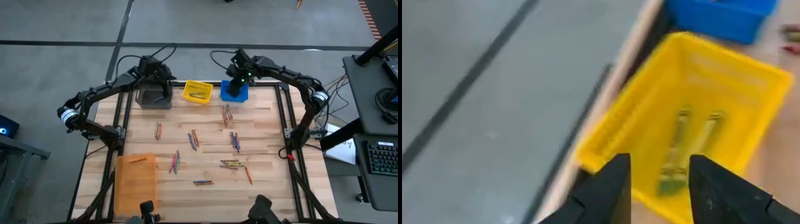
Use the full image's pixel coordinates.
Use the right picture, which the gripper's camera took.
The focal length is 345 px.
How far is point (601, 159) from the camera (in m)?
0.282
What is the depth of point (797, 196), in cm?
27.9
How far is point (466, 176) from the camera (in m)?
1.280
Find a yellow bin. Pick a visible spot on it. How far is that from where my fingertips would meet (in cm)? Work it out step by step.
Where the fingertips would meet: pixel (661, 169), depth ~ 11.0 cm
Yellow bin: pixel (627, 101), depth ~ 29.2 cm
Ahead = object depth - fingertip depth = 29.2 - 11.0 = 18.2 cm
Right of the fingertips ~ -1.2 cm
Down from the fingertips ~ -2.6 cm
Straight-line distance = sqrt(ahead**2 + right**2 + down**2) = sqrt(18.2**2 + (-1.2)**2 + (-2.6)**2) = 18.4 cm
